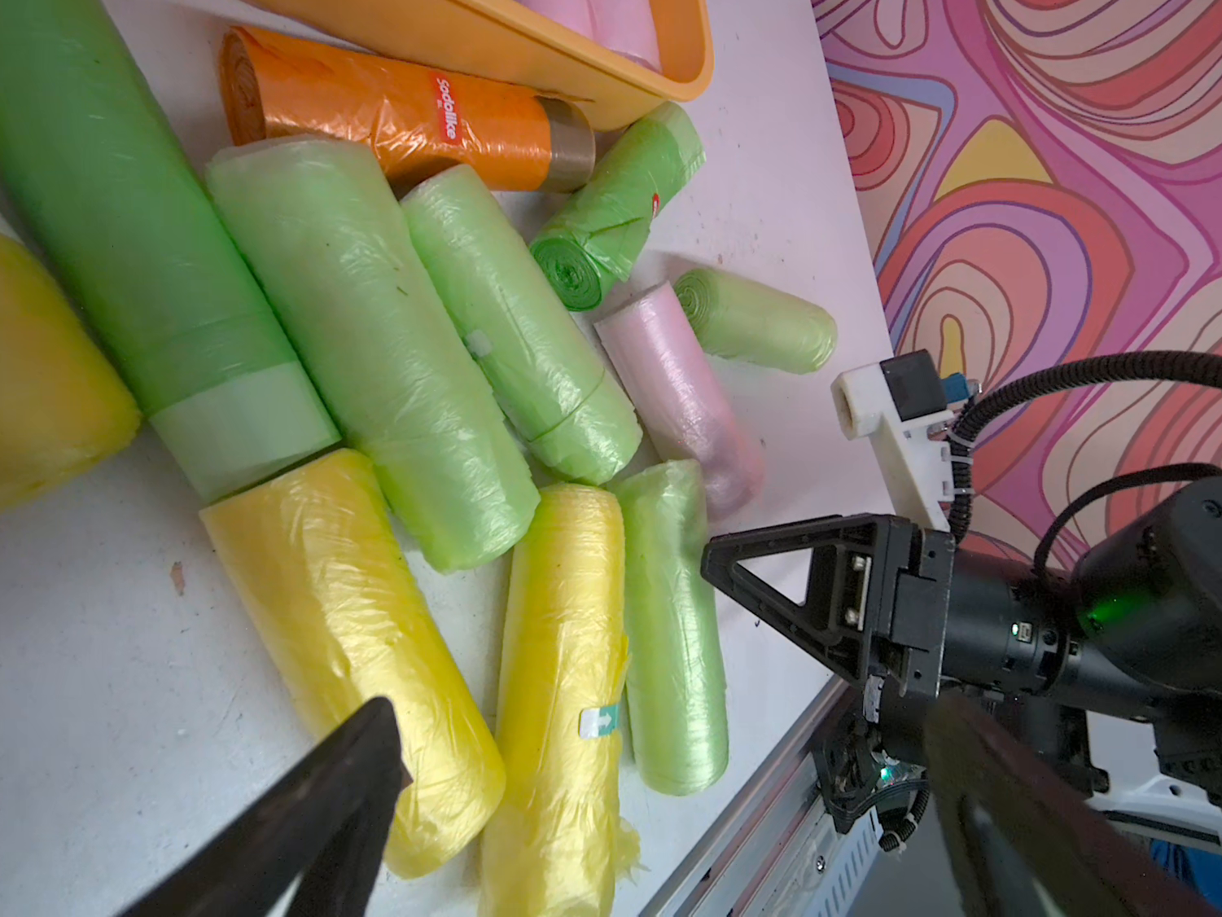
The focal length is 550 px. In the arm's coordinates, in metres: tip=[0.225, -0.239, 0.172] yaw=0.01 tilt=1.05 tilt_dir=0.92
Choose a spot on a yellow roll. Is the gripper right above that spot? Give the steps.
Yellow roll: at (304, 538)
Spot straight below the gripper: (388, 668)
Error right in the picture ≈ -0.029 m
Error up in the picture ≈ 0.035 m
Picture right, in the arm's axes = (cos(yaw), sin(yaw)) = (cos(0.01), sin(0.01)) = (1.000, 0.010)
Picture up, in the arm's axes = (-sin(yaw), cos(yaw)) = (-0.010, 1.000)
Move = error right × picture right + error up × picture up = -0.029 × (1.000, 0.010) + 0.035 × (-0.010, 1.000) = (-0.029, 0.035) m
Goal = tip + move = (0.225, -0.239) + (-0.029, 0.035) = (0.196, -0.204) m
Distance to move = √((-0.029)² + 0.035²) = 0.045 m
Lined up (within 0.02 m)? 0.045 ≥ 0.02, so no
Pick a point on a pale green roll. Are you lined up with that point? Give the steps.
Pale green roll: at (309, 209)
Spot straight below the gripper: (388, 668)
Error right in the picture ≈ -0.045 m
Error up in the picture ≈ 0.128 m
Picture right, in the arm's axes = (cos(yaw), sin(yaw)) = (cos(0.01), sin(0.01)) = (1.000, 0.010)
Picture up, in the arm's axes = (-sin(yaw), cos(yaw)) = (-0.010, 1.000)
Move = error right × picture right + error up × picture up = -0.045 × (1.000, 0.010) + 0.128 × (-0.010, 1.000) = (-0.046, 0.128) m
Goal = tip + move = (0.225, -0.239) + (-0.046, 0.128) = (0.179, -0.111) m
Distance to move = √((-0.046)² + 0.128²) = 0.136 m
Lined up (within 0.02 m)? 0.136 ≥ 0.02, so no
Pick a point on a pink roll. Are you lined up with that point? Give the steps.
Pink roll: at (646, 335)
Spot straight below the gripper: (388, 668)
Error right in the picture ≈ 0.114 m
Error up in the picture ≈ 0.145 m
Picture right, in the arm's axes = (cos(yaw), sin(yaw)) = (cos(0.01), sin(0.01)) = (1.000, 0.010)
Picture up, in the arm's axes = (-sin(yaw), cos(yaw)) = (-0.010, 1.000)
Move = error right × picture right + error up × picture up = 0.114 × (1.000, 0.010) + 0.145 × (-0.010, 1.000) = (0.113, 0.146) m
Goal = tip + move = (0.225, -0.239) + (0.113, 0.146) = (0.338, -0.093) m
Distance to move = √(0.113² + 0.146²) = 0.185 m
Lined up (within 0.02 m)? 0.185 ≥ 0.02, so no
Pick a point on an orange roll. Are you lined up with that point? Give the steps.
Orange roll: at (429, 117)
Spot straight below the gripper: (388, 668)
Error right in the picture ≈ -0.010 m, ignoring height (the point only appears right of the landing spot because of the viewpoint)
Error up in the picture ≈ 0.189 m
Picture right, in the arm's axes = (cos(yaw), sin(yaw)) = (cos(0.01), sin(0.01)) = (1.000, 0.010)
Picture up, in the arm's axes = (-sin(yaw), cos(yaw)) = (-0.010, 1.000)
Move = error right × picture right + error up × picture up = -0.010 × (1.000, 0.010) + 0.189 × (-0.010, 1.000) = (-0.012, 0.189) m
Goal = tip + move = (0.225, -0.239) + (-0.012, 0.189) = (0.213, -0.050) m
Distance to move = √((-0.012)² + 0.189²) = 0.189 m
Lined up (within 0.02 m)? 0.189 ≥ 0.02, so no
